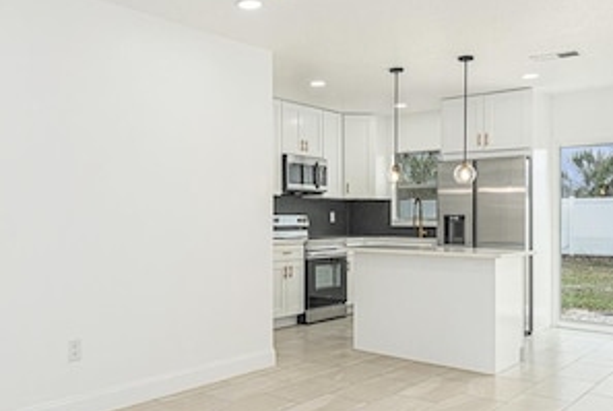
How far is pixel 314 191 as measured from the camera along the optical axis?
722 centimetres

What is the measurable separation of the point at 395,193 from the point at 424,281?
2893mm

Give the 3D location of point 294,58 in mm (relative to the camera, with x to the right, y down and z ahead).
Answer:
(-138, -1279, 5274)

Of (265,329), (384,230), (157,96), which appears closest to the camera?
(157,96)

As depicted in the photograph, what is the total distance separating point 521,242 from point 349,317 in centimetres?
217

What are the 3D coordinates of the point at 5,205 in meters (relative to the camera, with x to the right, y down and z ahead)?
(-1.71, 0.00, 3.18)

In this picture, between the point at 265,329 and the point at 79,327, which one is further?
the point at 265,329

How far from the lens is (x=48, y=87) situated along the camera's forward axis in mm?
3410

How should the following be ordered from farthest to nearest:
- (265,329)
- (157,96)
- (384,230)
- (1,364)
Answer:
(384,230) > (265,329) > (157,96) > (1,364)

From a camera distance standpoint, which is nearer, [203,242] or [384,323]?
[203,242]

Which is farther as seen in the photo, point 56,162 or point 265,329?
point 265,329

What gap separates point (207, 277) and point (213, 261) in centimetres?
14

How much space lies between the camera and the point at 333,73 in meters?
5.83

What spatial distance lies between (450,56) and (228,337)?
9.96 ft

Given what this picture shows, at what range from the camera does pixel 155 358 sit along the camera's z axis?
4.02 m

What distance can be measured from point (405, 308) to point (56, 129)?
3.36 metres

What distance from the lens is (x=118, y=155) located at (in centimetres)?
380

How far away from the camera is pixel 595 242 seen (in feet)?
22.9

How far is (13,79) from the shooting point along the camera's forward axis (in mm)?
3240

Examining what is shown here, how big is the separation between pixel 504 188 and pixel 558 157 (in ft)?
2.74

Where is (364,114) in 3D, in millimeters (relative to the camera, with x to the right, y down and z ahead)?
(713, -1194, 8068)

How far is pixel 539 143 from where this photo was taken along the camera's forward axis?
6905 mm

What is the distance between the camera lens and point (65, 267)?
3473 millimetres
